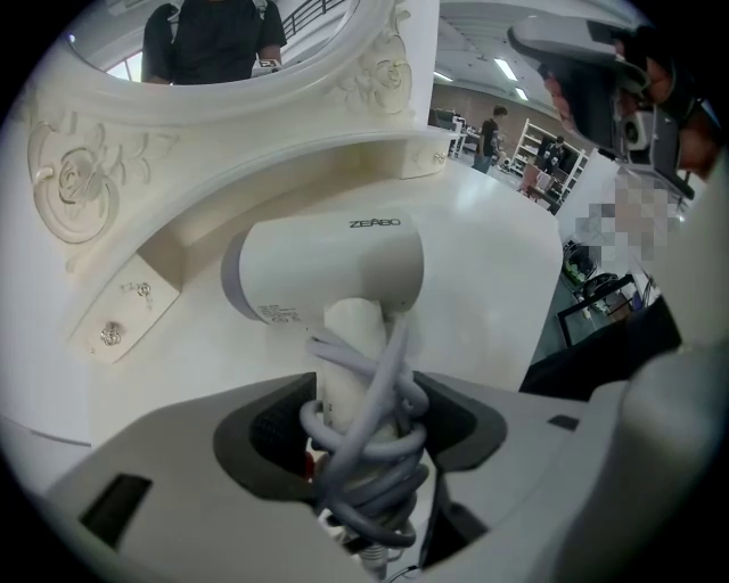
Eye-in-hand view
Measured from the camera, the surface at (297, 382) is 3 inches away.
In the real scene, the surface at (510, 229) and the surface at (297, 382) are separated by 13 inches, point to point.
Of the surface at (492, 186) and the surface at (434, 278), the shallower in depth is the surface at (434, 278).
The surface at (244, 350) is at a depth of 5 inches.
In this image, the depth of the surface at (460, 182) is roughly 12 inches.
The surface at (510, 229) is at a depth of 9 inches.
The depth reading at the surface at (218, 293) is 6 inches.
